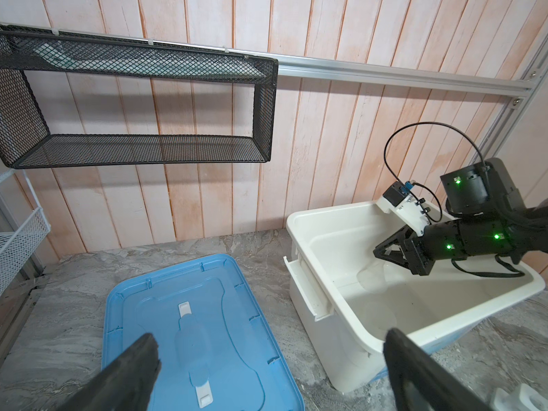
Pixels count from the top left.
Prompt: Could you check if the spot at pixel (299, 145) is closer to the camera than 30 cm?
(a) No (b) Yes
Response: (a)

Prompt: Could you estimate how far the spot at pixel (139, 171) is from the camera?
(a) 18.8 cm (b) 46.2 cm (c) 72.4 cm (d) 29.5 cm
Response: (b)

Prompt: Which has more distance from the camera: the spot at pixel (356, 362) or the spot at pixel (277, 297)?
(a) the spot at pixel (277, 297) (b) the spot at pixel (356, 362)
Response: (a)

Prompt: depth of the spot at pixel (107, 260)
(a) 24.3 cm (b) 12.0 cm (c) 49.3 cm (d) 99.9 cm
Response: (c)

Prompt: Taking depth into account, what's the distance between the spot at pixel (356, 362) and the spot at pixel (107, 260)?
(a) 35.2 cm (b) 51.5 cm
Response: (b)

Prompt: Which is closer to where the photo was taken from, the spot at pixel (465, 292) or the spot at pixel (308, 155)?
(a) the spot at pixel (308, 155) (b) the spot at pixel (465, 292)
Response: (b)

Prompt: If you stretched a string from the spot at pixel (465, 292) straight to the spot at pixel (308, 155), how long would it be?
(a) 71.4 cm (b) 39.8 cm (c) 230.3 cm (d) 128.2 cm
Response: (b)

